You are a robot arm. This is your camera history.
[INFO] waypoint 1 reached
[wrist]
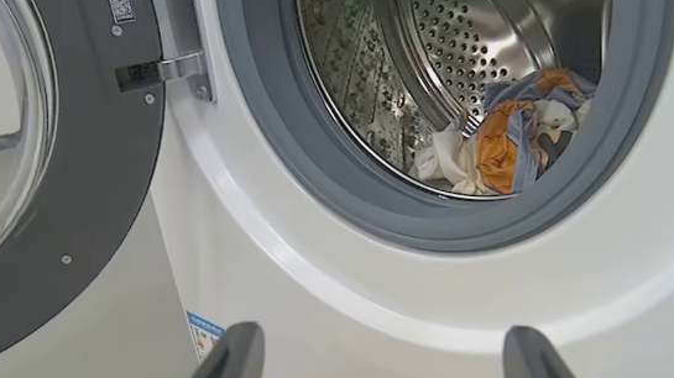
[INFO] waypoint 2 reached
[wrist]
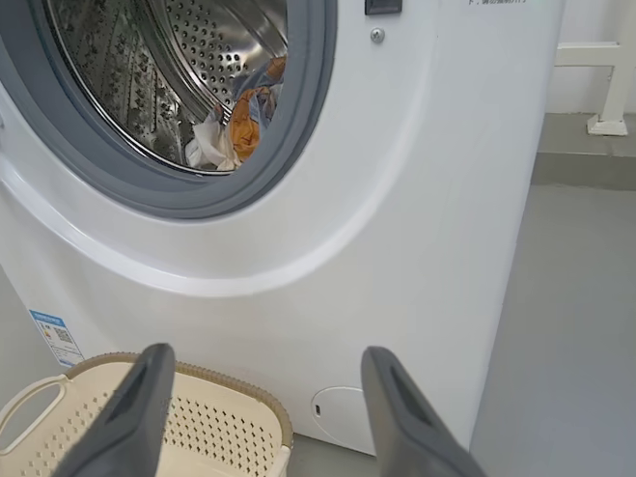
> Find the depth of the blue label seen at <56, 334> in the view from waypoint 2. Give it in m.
0.611 m.
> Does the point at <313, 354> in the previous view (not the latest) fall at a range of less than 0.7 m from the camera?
Yes.
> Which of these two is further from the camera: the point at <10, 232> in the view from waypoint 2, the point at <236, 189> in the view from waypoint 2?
The point at <10, 232> in the view from waypoint 2.
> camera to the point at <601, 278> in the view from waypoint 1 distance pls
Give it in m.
0.372 m.
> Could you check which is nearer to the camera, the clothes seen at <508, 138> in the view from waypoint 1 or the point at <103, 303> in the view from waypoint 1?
The clothes seen at <508, 138> in the view from waypoint 1.
